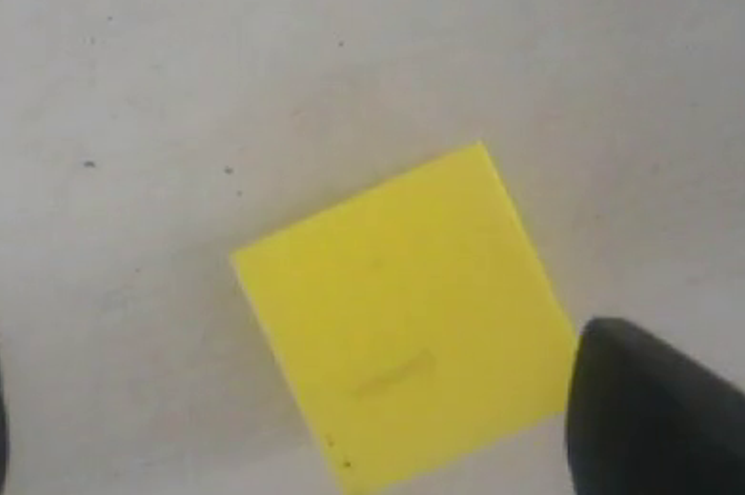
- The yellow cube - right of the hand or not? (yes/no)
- Yes
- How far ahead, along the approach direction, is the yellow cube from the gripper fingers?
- 7.1 centimeters
